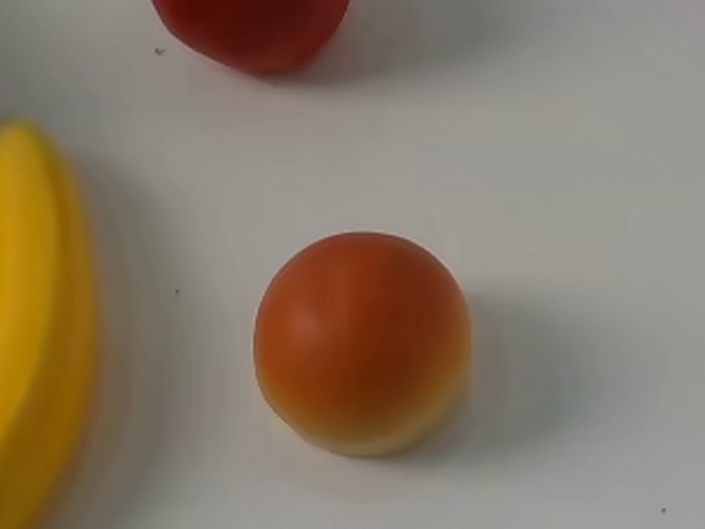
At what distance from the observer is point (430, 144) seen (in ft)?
1.655

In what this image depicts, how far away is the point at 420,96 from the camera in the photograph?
1.703ft

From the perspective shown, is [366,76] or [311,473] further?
[366,76]

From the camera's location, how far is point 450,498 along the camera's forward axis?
16.61 inches

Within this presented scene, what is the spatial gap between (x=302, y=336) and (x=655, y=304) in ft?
0.418

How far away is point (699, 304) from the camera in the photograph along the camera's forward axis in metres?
0.455

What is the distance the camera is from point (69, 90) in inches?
21.04

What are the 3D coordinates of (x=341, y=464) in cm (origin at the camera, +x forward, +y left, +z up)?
(43.1, 0.3, -6.1)

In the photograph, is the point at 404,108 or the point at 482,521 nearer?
the point at 482,521

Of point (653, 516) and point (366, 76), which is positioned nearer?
point (653, 516)

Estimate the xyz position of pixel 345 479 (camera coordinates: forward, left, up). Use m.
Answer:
(0.428, 0.002, -0.065)

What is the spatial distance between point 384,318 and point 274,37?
0.151 m

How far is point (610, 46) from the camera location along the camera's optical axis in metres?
0.526

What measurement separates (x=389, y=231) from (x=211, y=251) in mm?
62

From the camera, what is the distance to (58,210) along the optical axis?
45.1 centimetres

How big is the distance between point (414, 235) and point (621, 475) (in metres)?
0.112

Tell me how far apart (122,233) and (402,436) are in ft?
0.444

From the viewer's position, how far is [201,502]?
1.403 ft

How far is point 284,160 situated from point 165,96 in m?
0.058

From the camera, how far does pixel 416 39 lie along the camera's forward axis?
0.537 metres

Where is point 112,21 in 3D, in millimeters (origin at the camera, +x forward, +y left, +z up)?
(556, 95, 97)
